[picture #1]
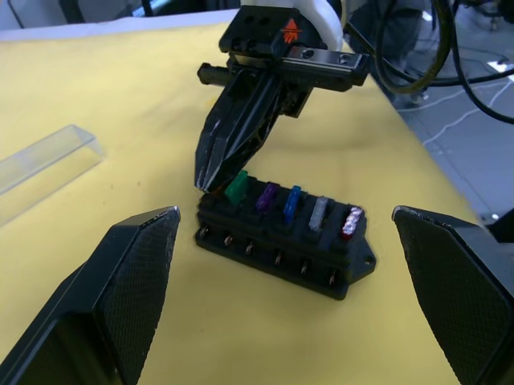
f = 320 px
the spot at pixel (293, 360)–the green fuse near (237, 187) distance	8.6 cm
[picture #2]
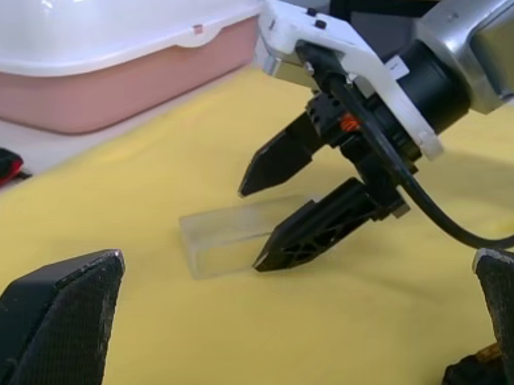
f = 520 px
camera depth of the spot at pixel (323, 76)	23.0 cm
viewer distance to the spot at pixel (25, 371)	6.0 cm
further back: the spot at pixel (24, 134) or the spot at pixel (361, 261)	the spot at pixel (24, 134)
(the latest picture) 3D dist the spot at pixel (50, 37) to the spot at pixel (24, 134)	10.5 cm
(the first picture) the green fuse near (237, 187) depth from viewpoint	16.7 cm
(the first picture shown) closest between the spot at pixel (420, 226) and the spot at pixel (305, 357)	the spot at pixel (420, 226)
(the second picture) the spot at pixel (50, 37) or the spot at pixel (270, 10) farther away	the spot at pixel (50, 37)
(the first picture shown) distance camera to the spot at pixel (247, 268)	17.9 cm
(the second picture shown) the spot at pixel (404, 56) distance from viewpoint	26.9 cm
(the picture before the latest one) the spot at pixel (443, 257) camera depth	7.6 cm
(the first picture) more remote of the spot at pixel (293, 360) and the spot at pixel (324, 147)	the spot at pixel (324, 147)
